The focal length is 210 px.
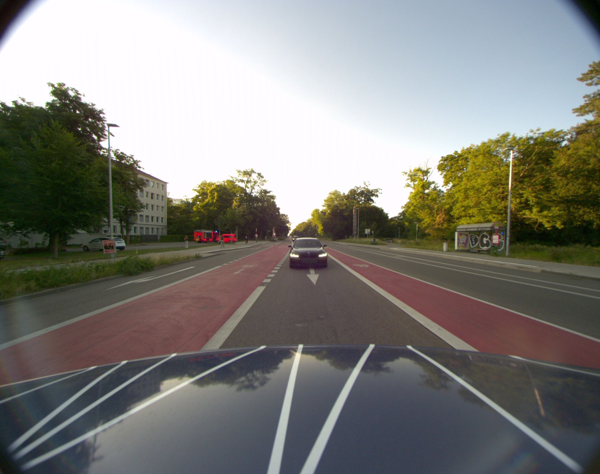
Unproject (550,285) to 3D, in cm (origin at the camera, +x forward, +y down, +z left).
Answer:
(773, 170, -914)

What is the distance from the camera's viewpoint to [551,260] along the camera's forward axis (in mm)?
13928

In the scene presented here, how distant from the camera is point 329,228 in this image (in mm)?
72350

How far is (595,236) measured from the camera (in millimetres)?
28842

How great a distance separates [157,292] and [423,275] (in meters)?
10.3

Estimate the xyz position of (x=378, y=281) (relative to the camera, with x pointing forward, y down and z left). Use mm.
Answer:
(7559, 1513, -2763)

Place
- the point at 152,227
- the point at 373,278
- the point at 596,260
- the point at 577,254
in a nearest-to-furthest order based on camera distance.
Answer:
the point at 373,278 < the point at 596,260 < the point at 577,254 < the point at 152,227

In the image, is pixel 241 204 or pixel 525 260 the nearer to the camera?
pixel 525 260

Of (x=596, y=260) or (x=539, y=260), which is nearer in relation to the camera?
(x=596, y=260)

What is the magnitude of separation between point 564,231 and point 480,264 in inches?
1238

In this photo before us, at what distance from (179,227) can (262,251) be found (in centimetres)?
4697

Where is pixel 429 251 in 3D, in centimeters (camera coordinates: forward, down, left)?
(2305, 136, -1405)

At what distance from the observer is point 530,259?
15.1 meters

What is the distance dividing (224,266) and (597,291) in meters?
15.4

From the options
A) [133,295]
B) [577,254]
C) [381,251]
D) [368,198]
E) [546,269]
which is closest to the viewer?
[133,295]

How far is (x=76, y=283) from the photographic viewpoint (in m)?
7.34

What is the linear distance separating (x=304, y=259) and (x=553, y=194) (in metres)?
48.5

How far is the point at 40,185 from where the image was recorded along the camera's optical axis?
1411 centimetres

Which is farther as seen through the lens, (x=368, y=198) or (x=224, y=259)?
(x=368, y=198)

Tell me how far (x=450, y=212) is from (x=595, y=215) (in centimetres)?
1793

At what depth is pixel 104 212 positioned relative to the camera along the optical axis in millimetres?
14732

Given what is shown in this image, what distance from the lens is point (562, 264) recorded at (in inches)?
520

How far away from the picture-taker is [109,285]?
804 centimetres
